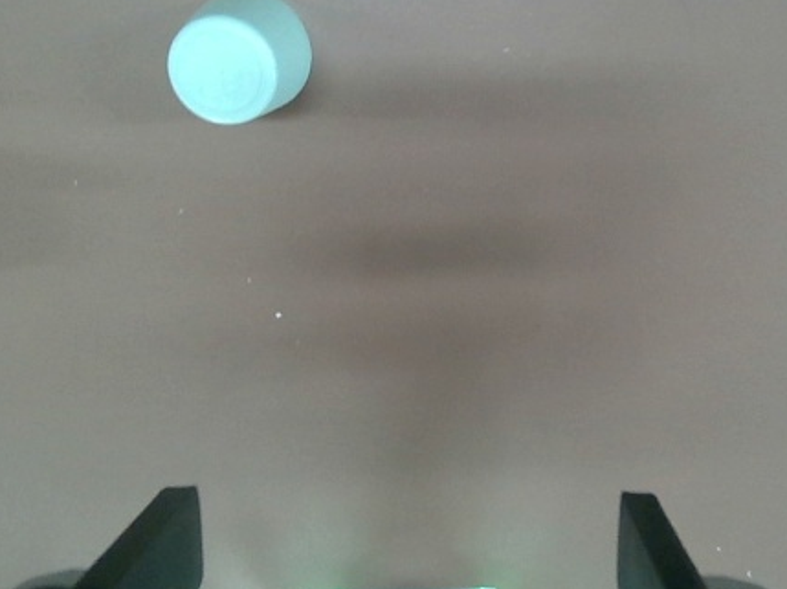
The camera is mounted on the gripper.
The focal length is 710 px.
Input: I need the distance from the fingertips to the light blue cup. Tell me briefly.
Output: Distance is 11.0 inches.
